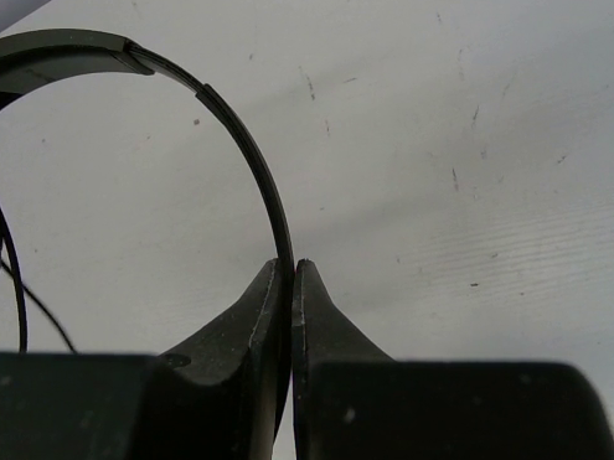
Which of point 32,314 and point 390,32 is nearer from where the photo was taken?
point 390,32

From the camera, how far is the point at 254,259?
1.245 feet

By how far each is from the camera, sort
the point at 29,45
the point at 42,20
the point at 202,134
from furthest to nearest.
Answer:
1. the point at 42,20
2. the point at 202,134
3. the point at 29,45

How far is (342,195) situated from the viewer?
0.35m

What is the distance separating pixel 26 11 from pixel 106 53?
56.0 centimetres

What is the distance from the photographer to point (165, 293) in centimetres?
41.6

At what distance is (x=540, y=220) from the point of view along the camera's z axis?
0.29m

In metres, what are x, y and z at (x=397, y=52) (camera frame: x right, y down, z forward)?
(0.066, -0.128, 0.348)

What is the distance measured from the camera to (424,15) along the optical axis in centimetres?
34.1

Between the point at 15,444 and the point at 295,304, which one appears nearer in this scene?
the point at 15,444

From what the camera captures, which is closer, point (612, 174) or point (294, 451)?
point (294, 451)

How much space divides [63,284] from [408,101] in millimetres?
367

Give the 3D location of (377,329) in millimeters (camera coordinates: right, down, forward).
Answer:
(48, 67, 329)

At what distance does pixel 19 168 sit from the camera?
1.745ft

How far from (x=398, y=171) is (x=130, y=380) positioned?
31.7 centimetres

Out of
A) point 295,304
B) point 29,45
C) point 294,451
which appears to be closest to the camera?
point 294,451

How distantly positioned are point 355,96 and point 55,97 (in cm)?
35.0

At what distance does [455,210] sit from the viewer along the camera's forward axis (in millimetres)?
315

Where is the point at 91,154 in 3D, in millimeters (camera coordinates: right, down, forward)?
(-214, -75, 481)

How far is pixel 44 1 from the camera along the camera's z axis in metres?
0.56

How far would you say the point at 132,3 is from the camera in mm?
484

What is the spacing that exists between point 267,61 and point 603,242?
279mm

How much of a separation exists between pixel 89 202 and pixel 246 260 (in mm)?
194
